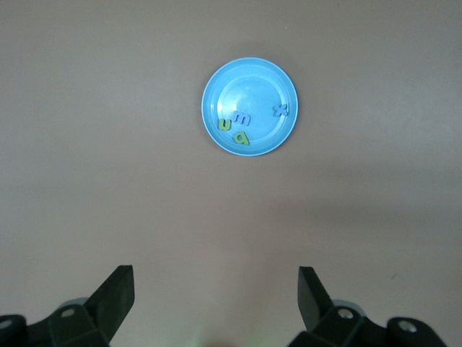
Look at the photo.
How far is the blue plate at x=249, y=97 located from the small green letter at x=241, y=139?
8.8 centimeters
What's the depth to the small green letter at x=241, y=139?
60.3 centimeters
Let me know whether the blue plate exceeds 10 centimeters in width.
Yes
